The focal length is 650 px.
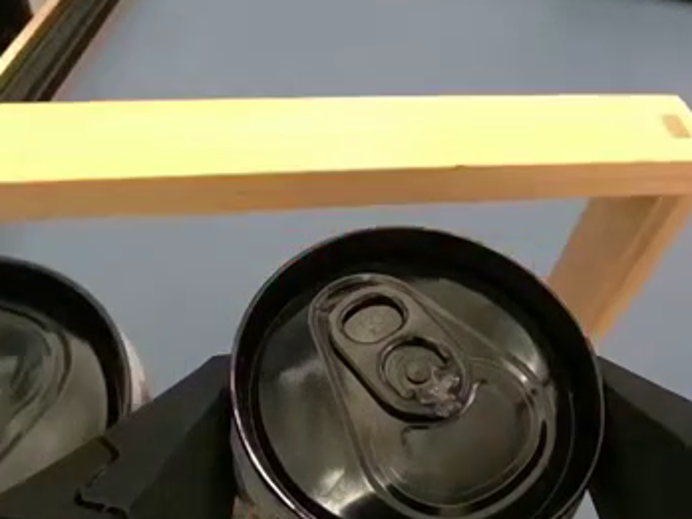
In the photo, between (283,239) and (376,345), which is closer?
(376,345)

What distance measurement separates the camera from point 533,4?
0.496 meters

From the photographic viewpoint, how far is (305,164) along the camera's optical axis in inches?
4.16

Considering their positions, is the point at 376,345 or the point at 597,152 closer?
the point at 376,345

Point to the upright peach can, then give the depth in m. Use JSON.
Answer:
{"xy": [414, 388], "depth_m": 0.091}

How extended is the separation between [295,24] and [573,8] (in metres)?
0.216

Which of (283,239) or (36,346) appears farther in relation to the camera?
(283,239)

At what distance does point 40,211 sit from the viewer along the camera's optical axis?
10.3 cm

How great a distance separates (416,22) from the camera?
0.471 m

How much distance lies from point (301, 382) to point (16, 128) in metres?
0.062

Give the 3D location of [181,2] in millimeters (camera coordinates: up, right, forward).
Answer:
(183, -118, 464)

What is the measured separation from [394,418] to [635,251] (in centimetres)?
7.8

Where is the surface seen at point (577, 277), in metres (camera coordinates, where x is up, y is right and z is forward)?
(-0.004, 0.057, 0.158)

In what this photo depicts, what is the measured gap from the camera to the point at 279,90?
16.24 inches

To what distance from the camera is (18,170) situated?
10.0 cm

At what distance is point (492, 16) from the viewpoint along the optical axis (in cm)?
48.1

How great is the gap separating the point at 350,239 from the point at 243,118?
0.029 metres

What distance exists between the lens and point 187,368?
0.300m
